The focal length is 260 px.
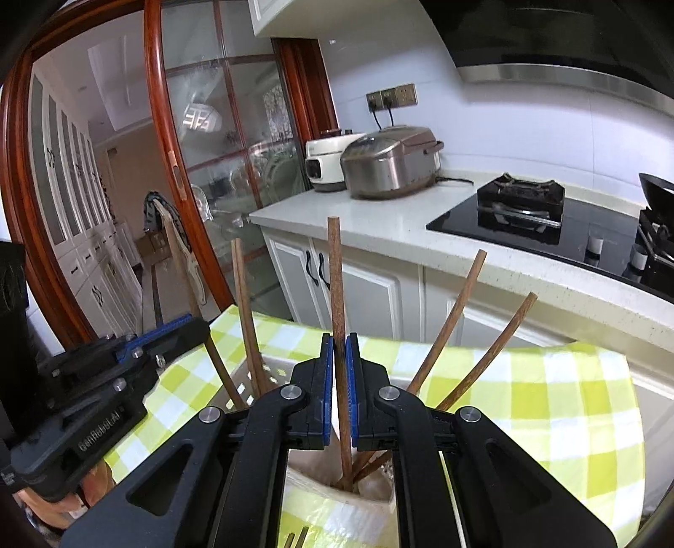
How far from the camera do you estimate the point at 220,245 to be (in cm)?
110.7

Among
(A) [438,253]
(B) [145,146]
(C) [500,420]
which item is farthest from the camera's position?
(B) [145,146]

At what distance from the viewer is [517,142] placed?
627mm

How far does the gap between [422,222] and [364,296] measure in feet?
0.863

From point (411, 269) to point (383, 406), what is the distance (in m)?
0.470

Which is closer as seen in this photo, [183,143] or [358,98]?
[183,143]

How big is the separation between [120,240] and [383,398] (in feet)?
15.872

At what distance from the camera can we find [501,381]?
10.79 inches

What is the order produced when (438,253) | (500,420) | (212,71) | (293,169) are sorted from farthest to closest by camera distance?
1. (293,169)
2. (212,71)
3. (438,253)
4. (500,420)

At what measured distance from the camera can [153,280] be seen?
3130mm

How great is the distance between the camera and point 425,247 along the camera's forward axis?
43.9cm

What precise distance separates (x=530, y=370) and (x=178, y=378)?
58.0cm

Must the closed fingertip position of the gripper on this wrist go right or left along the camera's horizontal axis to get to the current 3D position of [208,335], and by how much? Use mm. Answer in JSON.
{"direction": "left", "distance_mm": 81}

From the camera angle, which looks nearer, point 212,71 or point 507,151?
point 507,151

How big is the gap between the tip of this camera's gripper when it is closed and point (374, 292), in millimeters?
541

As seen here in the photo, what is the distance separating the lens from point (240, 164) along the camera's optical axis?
1.070 m

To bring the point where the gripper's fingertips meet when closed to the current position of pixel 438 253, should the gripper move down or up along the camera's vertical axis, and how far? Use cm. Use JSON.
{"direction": "up", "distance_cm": 8.0}

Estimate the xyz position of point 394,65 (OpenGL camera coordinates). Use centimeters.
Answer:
(22.7, 86.5, -77.7)

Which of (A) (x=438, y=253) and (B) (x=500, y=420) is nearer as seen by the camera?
(B) (x=500, y=420)

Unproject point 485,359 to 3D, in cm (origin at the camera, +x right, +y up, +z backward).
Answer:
(7.4, -4.1, -11.2)

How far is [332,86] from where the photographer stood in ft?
3.457

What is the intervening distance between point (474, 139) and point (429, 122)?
0.639ft

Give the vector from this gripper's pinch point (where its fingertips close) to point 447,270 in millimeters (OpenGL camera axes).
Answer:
(184, 51, -289)

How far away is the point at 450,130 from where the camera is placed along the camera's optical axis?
79.1cm

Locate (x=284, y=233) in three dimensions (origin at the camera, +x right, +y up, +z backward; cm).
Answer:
(-19.1, 15.8, -89.2)

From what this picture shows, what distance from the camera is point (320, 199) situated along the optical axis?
95.5 cm

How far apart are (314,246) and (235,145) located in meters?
0.699
